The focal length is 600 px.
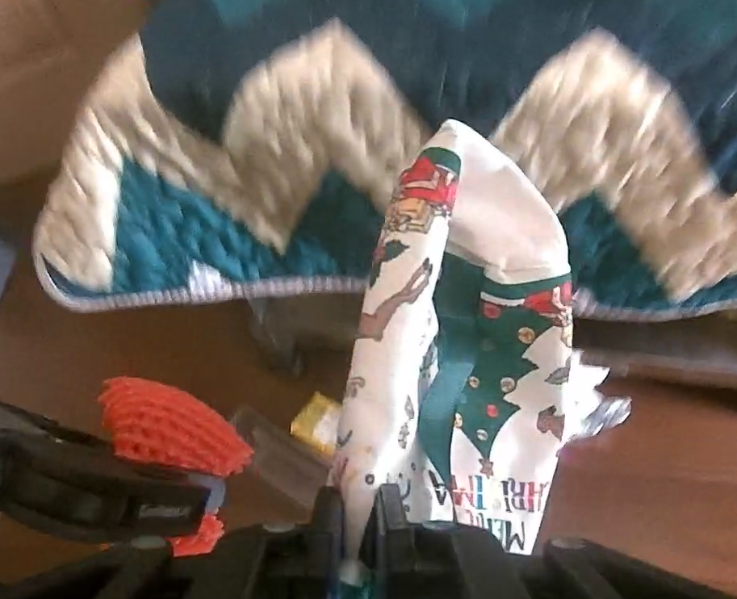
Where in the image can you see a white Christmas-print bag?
(454,375)

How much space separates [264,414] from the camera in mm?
616

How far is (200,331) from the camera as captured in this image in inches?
27.18

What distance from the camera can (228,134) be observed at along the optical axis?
0.326 metres

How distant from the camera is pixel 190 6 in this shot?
14.78 inches

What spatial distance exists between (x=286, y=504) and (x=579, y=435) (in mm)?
291

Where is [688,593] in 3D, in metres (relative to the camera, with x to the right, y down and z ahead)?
(0.044, 0.039, 0.066)

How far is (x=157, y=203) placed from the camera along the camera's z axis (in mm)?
388

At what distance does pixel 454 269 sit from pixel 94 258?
30.9cm

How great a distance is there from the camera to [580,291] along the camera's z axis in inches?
15.23

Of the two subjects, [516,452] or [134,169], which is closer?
[516,452]

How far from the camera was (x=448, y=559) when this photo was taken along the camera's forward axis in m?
0.087

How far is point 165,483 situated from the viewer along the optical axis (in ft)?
0.585

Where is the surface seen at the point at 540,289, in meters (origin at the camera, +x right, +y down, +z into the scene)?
(0.053, -0.004, 0.179)

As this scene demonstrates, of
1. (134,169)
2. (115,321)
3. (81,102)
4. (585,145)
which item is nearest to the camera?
(585,145)

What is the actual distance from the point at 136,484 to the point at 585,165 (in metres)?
0.256

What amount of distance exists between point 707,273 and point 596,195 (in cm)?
10.1

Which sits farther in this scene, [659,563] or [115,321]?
[115,321]
